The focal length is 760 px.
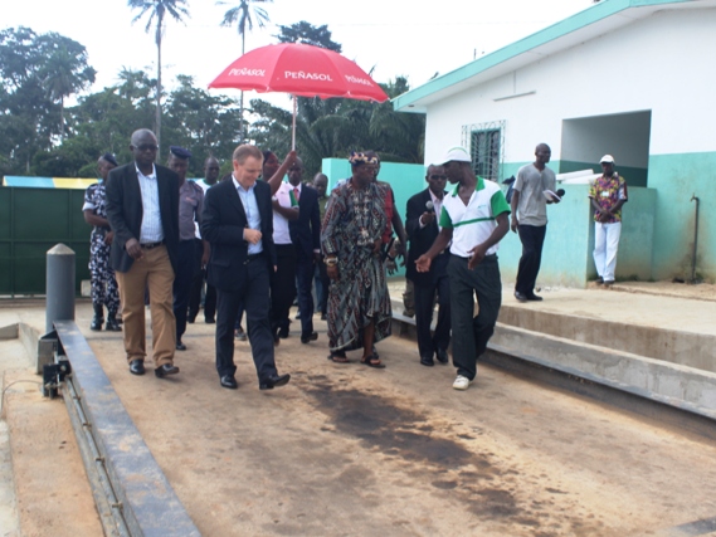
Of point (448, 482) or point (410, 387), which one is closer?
point (448, 482)

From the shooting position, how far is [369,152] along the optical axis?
658 cm

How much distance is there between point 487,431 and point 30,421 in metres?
3.70

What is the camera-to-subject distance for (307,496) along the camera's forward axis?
148 inches

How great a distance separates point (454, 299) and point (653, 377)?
5.87 ft

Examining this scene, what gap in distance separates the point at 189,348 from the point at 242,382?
4.78 feet

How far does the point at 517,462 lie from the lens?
4303 mm

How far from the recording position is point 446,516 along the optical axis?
3545 mm

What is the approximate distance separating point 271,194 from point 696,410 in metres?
3.42

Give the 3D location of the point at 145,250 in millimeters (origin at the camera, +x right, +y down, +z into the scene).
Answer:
(-1652, -137, 5939)

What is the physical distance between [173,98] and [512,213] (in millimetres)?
45125

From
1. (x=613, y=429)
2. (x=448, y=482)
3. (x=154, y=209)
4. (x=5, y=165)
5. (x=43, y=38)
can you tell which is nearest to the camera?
(x=448, y=482)

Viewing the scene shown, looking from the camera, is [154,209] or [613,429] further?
[154,209]

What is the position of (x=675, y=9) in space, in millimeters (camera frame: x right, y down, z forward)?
(4663, -3812, 11200)

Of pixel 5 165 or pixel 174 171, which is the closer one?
pixel 174 171

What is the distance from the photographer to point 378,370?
657 centimetres

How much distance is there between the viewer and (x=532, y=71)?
1391 cm

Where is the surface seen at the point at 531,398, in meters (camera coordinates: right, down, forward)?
(1.32, 0.99, 5.80)

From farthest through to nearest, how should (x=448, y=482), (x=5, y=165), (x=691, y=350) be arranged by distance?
1. (x=5, y=165)
2. (x=691, y=350)
3. (x=448, y=482)

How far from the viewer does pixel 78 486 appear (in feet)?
15.2

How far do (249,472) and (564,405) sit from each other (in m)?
2.60

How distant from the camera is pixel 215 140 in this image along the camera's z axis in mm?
51243

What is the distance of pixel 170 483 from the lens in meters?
3.85
